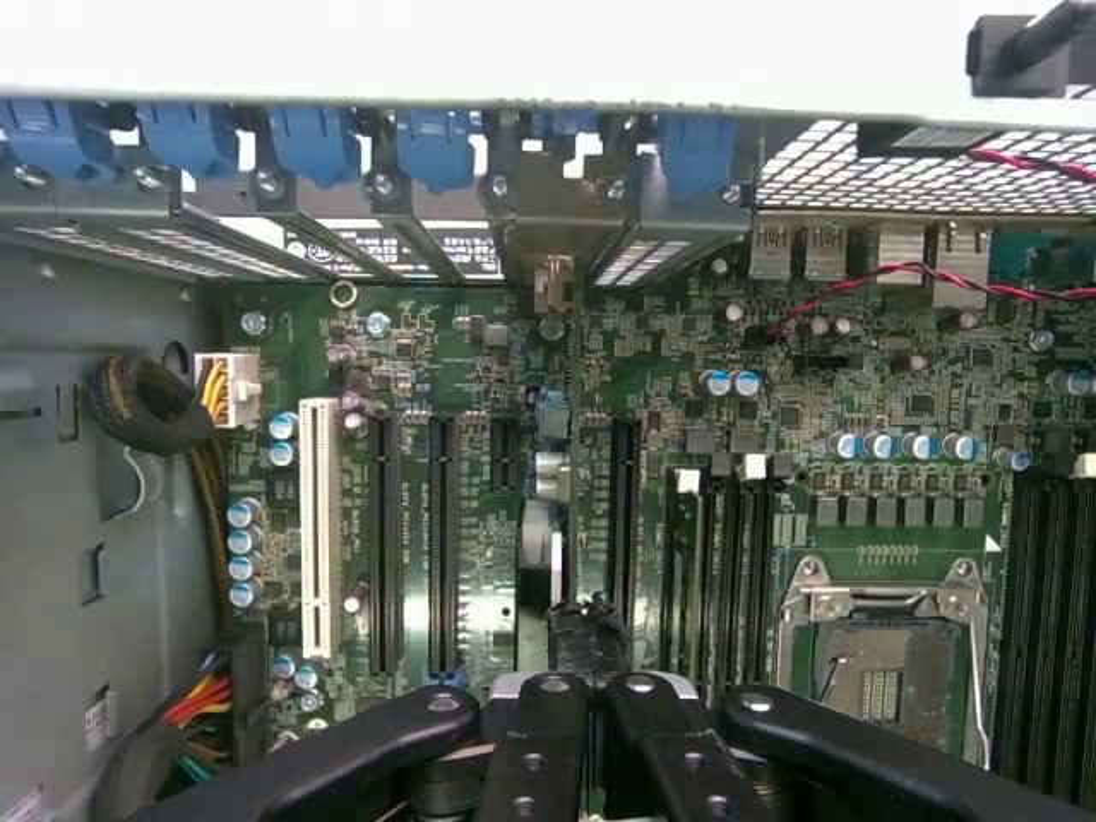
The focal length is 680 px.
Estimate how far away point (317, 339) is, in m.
0.225
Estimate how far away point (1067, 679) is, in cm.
24.2
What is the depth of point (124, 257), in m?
0.163
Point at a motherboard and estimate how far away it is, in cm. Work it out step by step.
Position in the image: (778, 483)
Edges: (230, 480), (1011, 513)
Size in pixels = √((1011 − 230)² + (513 − 480)²) = 782 px
Physical size ≈ 27.3 cm
Depth = focal length × physical size ÷ size in pixels = 680 × 27.3 ÷ 782 = 23.7 cm
